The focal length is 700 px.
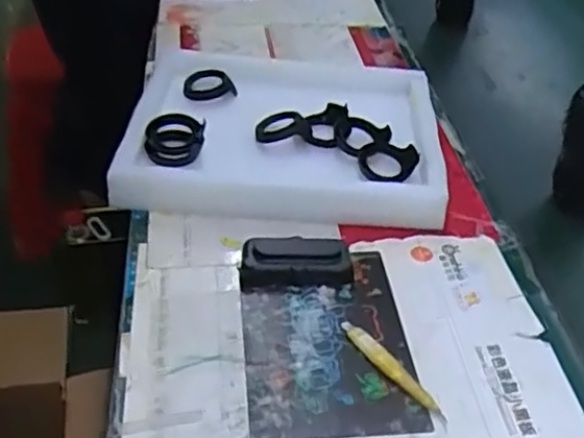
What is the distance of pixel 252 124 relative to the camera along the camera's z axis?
2.785ft

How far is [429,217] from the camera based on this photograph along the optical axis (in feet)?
2.41

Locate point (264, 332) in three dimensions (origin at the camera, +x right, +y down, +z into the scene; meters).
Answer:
(-0.025, 0.101, 0.624)

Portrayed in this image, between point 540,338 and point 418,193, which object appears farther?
point 418,193

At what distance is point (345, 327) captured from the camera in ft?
2.06

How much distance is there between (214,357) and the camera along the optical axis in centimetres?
60.0

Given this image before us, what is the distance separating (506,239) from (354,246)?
0.17 meters

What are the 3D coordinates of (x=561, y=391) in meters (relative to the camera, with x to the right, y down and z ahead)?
(0.228, 0.146, 0.583)

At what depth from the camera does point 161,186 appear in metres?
0.74

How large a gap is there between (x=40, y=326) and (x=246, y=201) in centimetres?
57.8

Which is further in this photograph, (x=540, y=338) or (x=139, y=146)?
(x=139, y=146)

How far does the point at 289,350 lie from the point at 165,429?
0.410 ft

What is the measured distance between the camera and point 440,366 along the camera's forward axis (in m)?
0.60

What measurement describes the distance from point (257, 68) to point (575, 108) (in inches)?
16.93

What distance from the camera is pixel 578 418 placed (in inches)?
22.14

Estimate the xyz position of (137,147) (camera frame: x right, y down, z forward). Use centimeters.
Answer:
(-17.5, -8.1, 80.0)

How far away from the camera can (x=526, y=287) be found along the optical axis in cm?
68.0

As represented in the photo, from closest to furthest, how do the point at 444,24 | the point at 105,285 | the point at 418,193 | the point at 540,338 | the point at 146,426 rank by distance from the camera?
1. the point at 146,426
2. the point at 540,338
3. the point at 418,193
4. the point at 444,24
5. the point at 105,285

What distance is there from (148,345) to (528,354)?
0.34m

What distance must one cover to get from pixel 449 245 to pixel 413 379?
0.20 m

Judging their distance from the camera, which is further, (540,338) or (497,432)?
(540,338)

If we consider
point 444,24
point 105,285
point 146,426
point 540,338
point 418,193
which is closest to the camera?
point 146,426

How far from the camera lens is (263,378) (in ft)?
1.90
